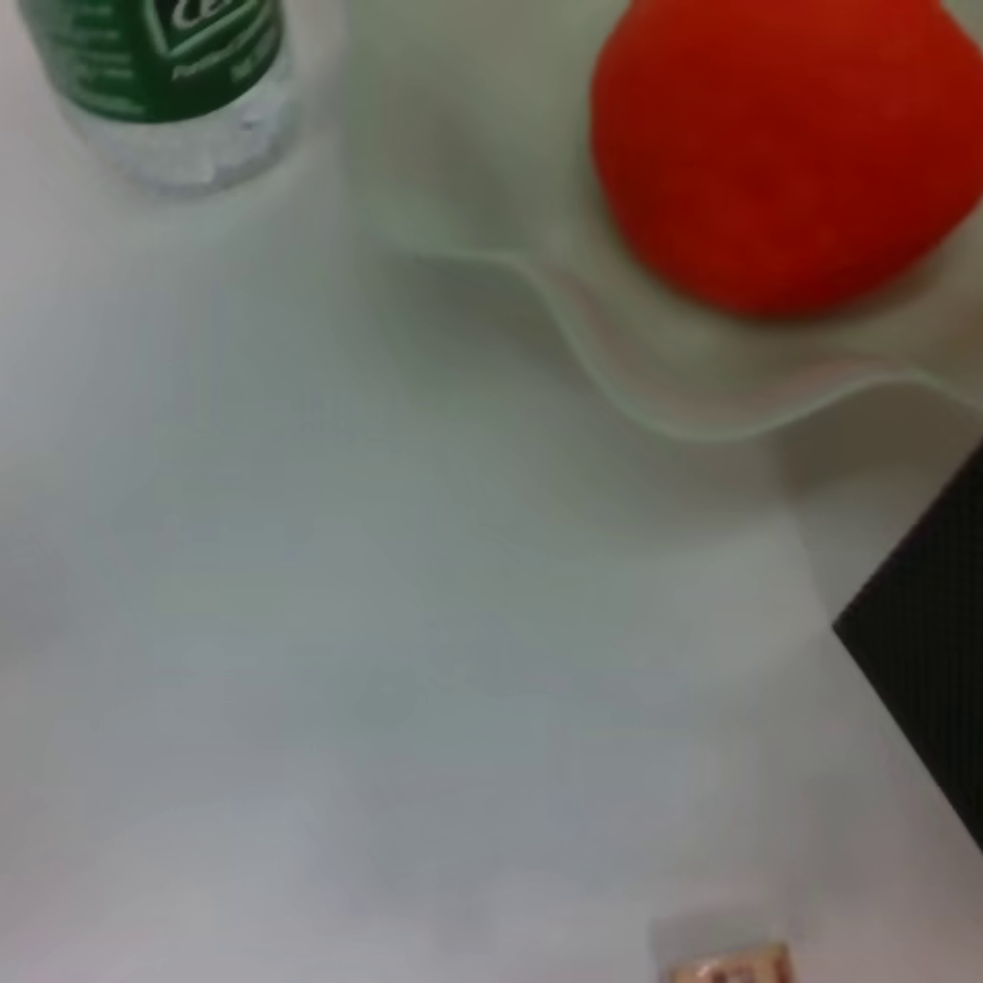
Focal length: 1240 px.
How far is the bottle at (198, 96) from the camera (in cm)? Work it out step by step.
Actual size ~ 5.6 cm
Edge pixels: (60, 96), (293, 96)
Size in the image = 293 - 60 = 233 px
Depth = focal length * actual size / size in the image = 1240 * 5.6 / 233 = 29.8 cm
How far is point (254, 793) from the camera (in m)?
0.25
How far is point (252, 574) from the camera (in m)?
0.27
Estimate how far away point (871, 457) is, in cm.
27.9
